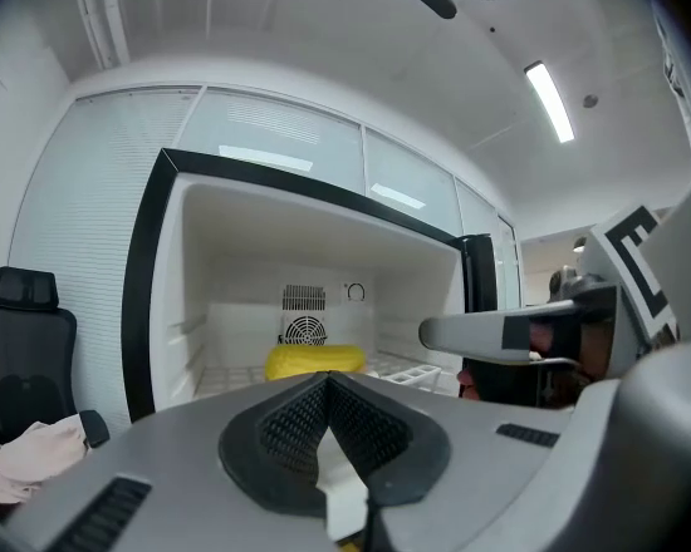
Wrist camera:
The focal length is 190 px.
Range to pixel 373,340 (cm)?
43.0cm.
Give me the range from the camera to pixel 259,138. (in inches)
31.3in.
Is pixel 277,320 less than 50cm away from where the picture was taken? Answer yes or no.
Yes.
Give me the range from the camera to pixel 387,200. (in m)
1.136m.
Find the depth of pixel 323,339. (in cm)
36.2cm.
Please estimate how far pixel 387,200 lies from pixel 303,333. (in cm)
104.3cm.
